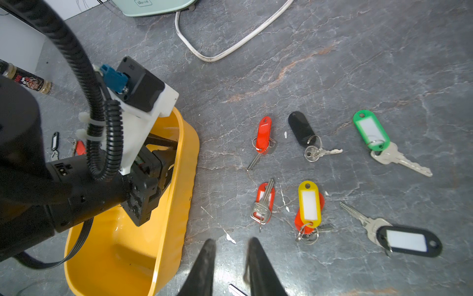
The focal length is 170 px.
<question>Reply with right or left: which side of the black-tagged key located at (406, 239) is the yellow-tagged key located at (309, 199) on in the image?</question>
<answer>left</answer>
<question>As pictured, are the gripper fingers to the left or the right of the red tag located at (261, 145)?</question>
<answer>left</answer>
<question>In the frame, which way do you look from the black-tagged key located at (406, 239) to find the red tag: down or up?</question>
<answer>up</answer>
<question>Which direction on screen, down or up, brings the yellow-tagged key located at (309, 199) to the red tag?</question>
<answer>up</answer>
